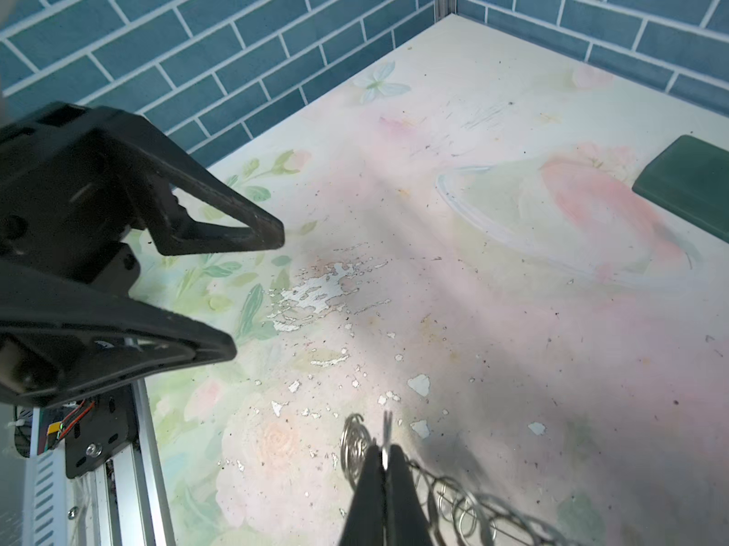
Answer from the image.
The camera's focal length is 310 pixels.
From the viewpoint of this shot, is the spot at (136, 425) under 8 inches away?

no

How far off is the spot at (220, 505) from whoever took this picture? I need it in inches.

10.8 inches

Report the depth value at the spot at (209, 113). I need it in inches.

21.7 inches

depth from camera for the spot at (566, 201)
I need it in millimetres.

338 millimetres

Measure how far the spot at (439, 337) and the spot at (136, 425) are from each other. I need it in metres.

0.332 metres

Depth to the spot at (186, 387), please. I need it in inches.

13.5 inches

